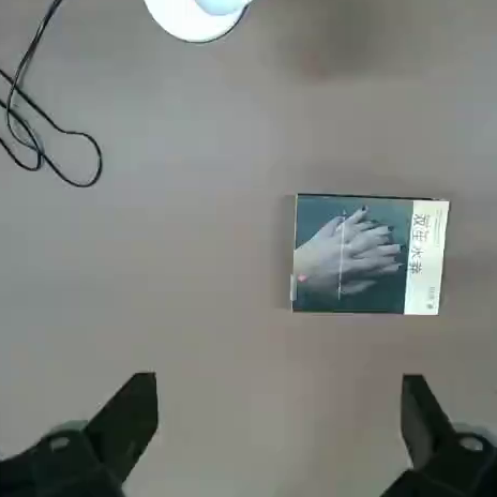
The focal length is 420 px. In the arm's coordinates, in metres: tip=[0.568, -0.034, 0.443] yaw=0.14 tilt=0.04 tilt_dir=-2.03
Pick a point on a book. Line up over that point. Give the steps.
Book: pixel (371, 254)
Going straight down, the gripper lands at: (309, 235)
Error right in the picture ≈ 0.086 m
Error up in the picture ≈ -0.028 m
Picture right, in the arm's axes = (cos(yaw), sin(yaw)) = (cos(0.14), sin(0.14)) = (0.990, 0.140)
Picture up, in the arm's axes = (-sin(yaw), cos(yaw)) = (-0.140, 0.990)
Move = error right * picture right + error up * picture up = 0.086 * (0.990, 0.140) + (-0.028) * (-0.140, 0.990) = (0.089, -0.016) m
New position = tip + move = (0.568, -0.034) + (0.089, -0.016) = (0.657, -0.050) m
Distance to move = sqrt(0.089^2 + (-0.016)^2) = 0.090 m
Lined up already (within 0.02 m)? 0.090 >= 0.02, so no
